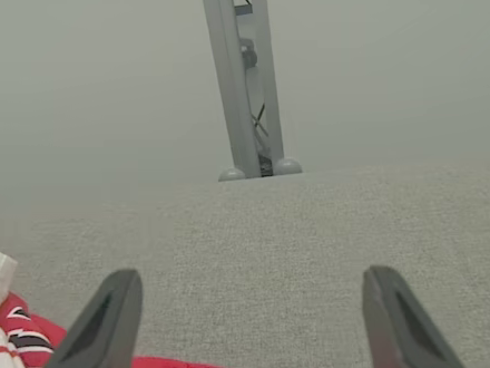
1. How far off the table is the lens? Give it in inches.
7.4 inches.
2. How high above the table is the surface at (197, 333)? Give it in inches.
0.0 inches.
